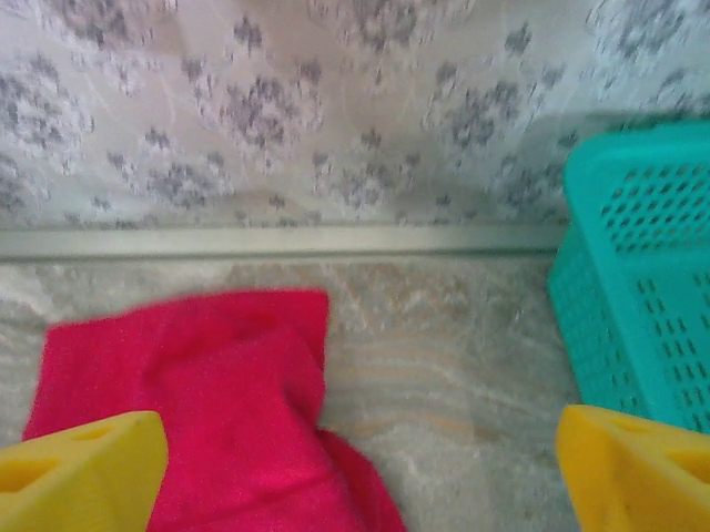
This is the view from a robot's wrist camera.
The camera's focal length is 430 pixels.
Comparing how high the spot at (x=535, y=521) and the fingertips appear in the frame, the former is lower.
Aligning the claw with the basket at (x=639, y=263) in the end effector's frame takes 8 inches to the right and 2 inches down.
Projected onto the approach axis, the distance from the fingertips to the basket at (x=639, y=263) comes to 8 inches.
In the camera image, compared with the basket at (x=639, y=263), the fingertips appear lower.
